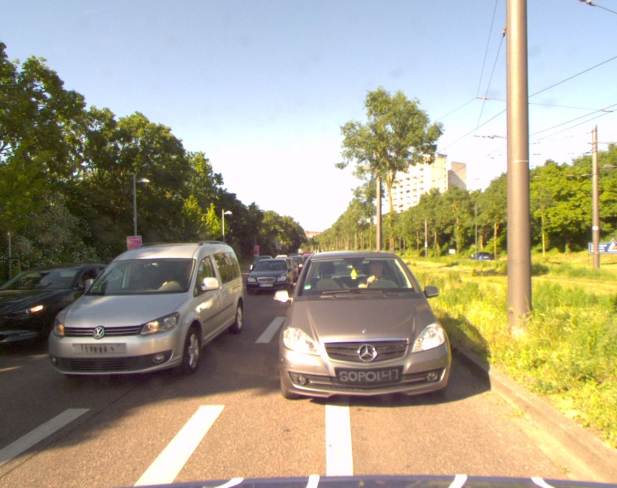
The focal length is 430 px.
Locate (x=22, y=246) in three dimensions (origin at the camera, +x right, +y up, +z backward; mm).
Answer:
(-13872, -145, -21282)

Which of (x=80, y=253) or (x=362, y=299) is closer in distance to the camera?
(x=362, y=299)

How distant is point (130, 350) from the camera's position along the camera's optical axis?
16.5 feet

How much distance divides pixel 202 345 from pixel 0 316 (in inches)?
141

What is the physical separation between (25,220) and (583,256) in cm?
5028

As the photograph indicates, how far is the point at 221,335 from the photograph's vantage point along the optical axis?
7.31 metres

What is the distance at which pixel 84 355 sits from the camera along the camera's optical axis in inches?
197

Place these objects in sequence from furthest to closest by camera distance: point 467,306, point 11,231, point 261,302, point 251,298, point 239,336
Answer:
point 11,231 → point 251,298 → point 261,302 → point 467,306 → point 239,336

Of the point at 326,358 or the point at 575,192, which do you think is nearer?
the point at 326,358

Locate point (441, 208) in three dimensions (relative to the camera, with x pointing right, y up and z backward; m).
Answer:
(15.63, 4.13, -50.80)

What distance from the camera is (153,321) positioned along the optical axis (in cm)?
536

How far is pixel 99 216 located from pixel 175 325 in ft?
86.3

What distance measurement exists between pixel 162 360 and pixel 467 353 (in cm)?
420

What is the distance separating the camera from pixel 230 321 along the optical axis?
317 inches

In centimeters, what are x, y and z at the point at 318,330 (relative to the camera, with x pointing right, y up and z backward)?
(11, -90, -448)

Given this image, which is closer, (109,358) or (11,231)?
(109,358)

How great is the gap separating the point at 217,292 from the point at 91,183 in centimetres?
3039

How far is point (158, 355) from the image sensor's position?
509cm

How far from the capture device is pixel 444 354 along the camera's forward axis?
4232 mm

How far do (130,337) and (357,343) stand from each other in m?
2.71

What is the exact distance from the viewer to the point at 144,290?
24.3 ft

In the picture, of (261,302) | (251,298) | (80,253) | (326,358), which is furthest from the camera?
(80,253)

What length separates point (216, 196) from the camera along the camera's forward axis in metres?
59.3
